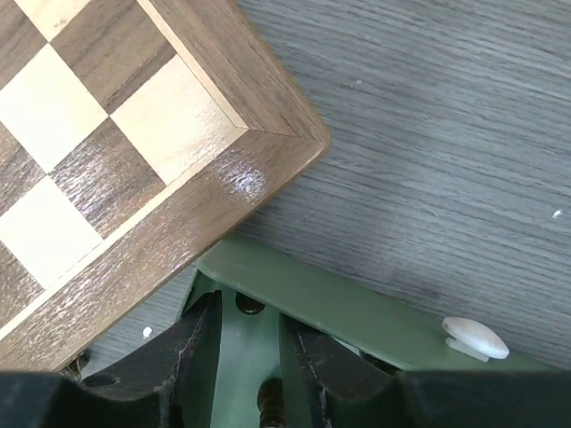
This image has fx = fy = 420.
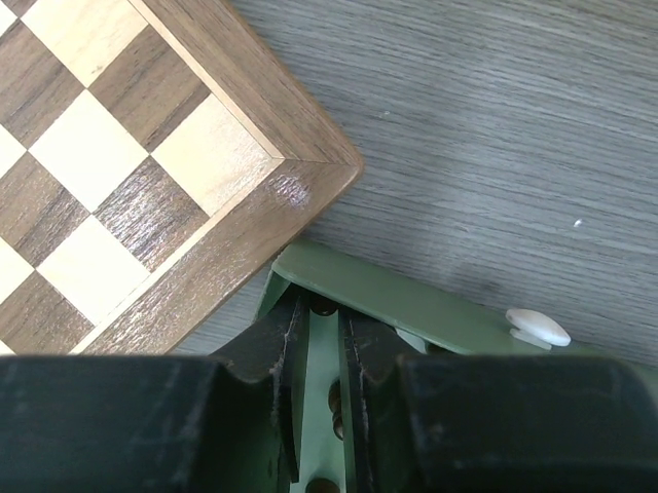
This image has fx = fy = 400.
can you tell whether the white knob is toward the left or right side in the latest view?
right
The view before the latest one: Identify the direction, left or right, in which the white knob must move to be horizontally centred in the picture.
left
